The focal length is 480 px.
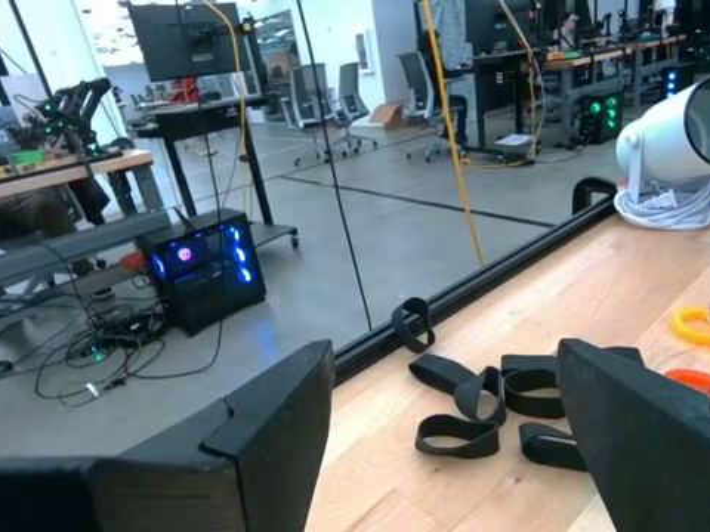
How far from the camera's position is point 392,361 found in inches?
16.51

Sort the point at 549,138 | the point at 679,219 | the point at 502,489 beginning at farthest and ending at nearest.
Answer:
1. the point at 549,138
2. the point at 679,219
3. the point at 502,489

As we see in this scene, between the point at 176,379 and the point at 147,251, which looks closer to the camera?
the point at 176,379

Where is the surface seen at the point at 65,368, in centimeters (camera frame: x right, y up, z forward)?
(-127.1, -45.6, 223.8)

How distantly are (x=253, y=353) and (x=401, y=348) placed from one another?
67.77 inches

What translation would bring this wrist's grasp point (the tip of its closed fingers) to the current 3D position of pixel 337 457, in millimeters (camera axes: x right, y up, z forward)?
(-32, -111, 221)

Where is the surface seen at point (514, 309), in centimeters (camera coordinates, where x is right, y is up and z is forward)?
(15.8, -4.3, 46.1)

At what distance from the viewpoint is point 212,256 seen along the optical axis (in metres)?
2.38

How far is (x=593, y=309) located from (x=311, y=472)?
0.42m

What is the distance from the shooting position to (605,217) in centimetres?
62.7

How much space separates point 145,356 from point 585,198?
2.03 meters

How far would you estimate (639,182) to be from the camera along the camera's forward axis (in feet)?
1.93

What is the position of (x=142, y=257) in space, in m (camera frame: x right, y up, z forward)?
(-1.029, 0.039, 2.450)

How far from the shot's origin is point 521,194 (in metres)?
3.44

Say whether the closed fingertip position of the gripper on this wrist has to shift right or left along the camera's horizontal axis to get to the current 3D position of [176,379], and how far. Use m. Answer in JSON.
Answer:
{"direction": "left", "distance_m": 0.731}

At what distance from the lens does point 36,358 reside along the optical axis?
7.794 ft

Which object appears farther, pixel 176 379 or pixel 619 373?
pixel 176 379

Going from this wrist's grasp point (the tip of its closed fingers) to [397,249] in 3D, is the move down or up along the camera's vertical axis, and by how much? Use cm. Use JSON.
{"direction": "up", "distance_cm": 12.1}

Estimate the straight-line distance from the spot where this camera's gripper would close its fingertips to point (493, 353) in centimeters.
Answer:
31.5

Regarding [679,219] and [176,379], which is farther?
[176,379]

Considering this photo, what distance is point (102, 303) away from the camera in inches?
106.35

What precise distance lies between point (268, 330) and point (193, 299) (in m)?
0.41

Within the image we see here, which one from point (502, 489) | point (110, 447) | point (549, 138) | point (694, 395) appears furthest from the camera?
point (549, 138)

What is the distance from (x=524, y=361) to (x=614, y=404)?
30.3 cm

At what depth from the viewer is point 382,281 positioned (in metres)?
2.50

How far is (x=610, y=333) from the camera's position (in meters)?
0.40

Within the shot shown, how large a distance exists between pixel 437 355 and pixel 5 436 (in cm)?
204.8
